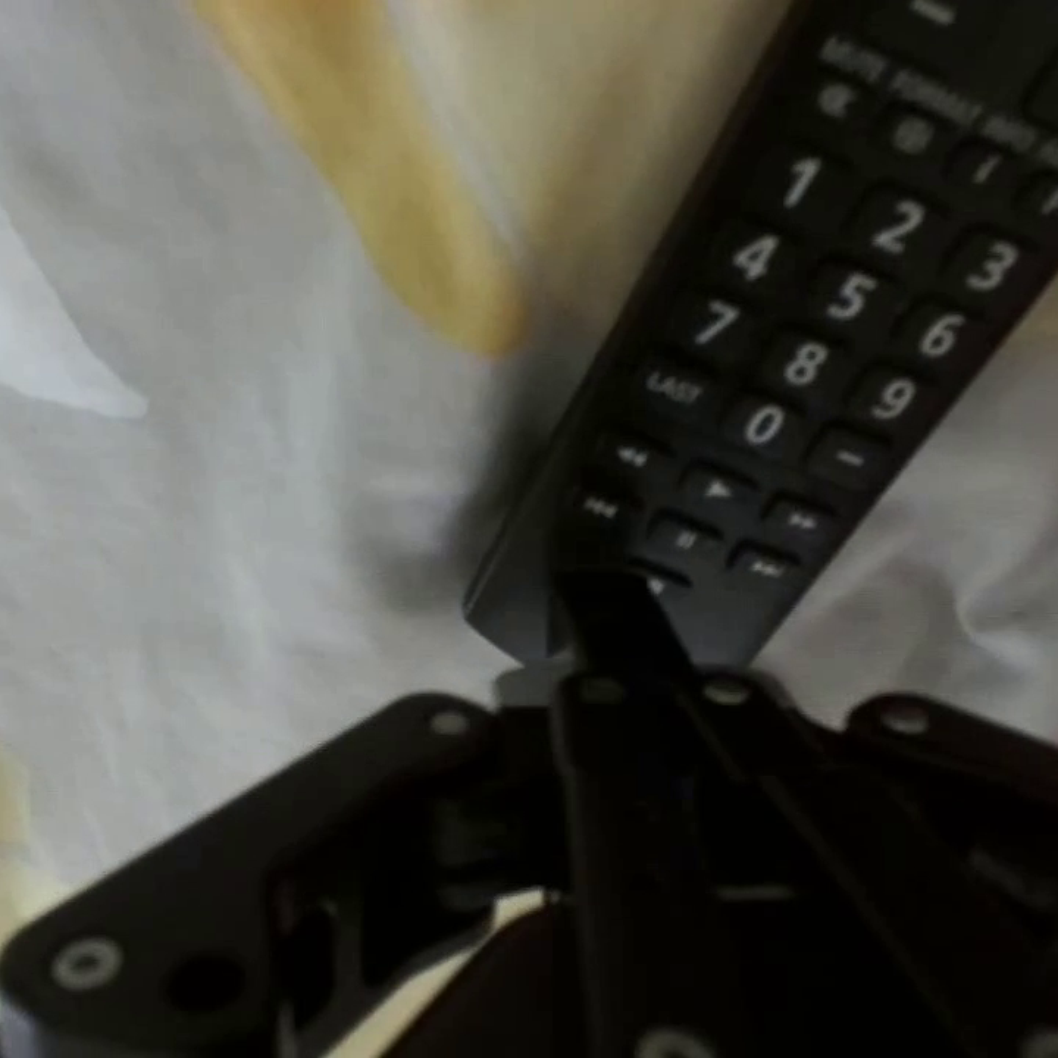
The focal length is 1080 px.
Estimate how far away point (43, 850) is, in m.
0.255
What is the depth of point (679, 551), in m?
0.172
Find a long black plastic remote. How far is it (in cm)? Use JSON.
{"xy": [947, 127], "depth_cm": 13.6}
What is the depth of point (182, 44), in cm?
15.9
